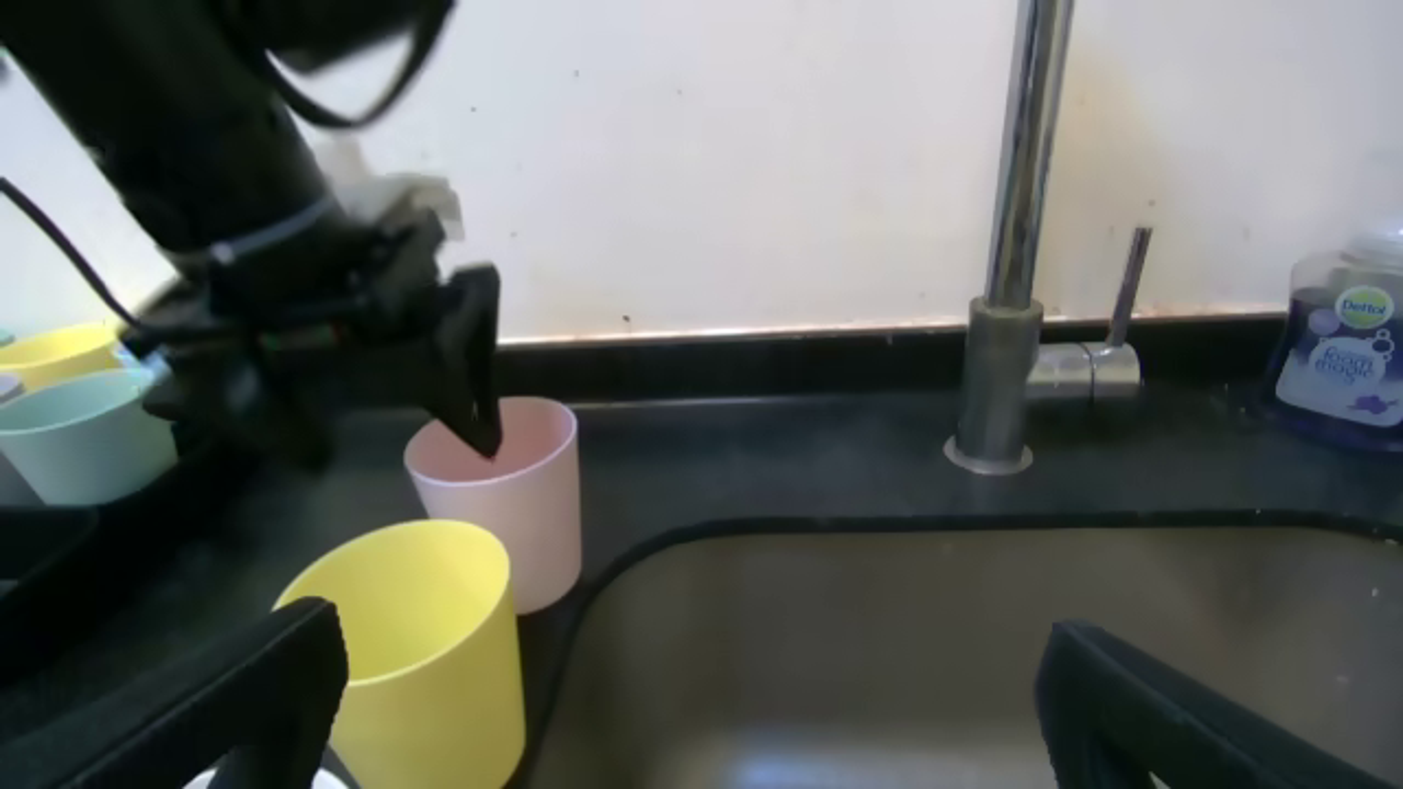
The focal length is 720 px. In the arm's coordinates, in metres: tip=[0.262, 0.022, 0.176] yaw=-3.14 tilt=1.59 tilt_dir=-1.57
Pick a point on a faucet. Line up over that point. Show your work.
Faucet: pixel (1020, 220)
Where the gripper would land: below the image
Offset right in the image ≈ 0.146 m
Offset up in the image ≈ 0.272 m
Image right, in the arm's axes = (cos(yaw), sin(yaw)) = (cos(-3.14), sin(-3.14)) = (-1.000, -0.002)
Image up, in the arm's axes = (-sin(yaw), cos(yaw)) = (0.002, -1.000)
Move = offset right · image right + offset up · image up = 0.146 · (-1.000, -0.002) + 0.272 · (0.002, -1.000) = (-0.145, -0.272) m
New position = tip + move = (0.262, 0.022) + (-0.145, -0.272) = (0.117, -0.250) m
Distance to move = √((-0.145)² + (-0.272)²) = 0.308 m
Lined up before moving (within 0.02 m)? 0.308 ≥ 0.02, so no
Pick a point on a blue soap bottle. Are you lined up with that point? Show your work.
Blue soap bottle: pixel (1349, 329)
Where the gripper would land: below the image
Offset right in the image ≈ 0.330 m
Offset up in the image ≈ 0.286 m
Image right, in the arm's axes = (cos(yaw), sin(yaw)) = (cos(-3.14), sin(-3.14)) = (-1.000, -0.002)
Image up, in the arm's axes = (-sin(yaw), cos(yaw)) = (0.002, -1.000)
Move = offset right · image right + offset up · image up = 0.330 · (-1.000, -0.002) + 0.286 · (0.002, -1.000) = (-0.329, -0.287) m
New position = tip + move = (0.262, 0.022) + (-0.329, -0.287) = (-0.067, -0.265) m
Distance to move = √((-0.329)² + (-0.287)²) = 0.437 m
Lined up (within 0.02 m)? 0.437 ≥ 0.02, so no
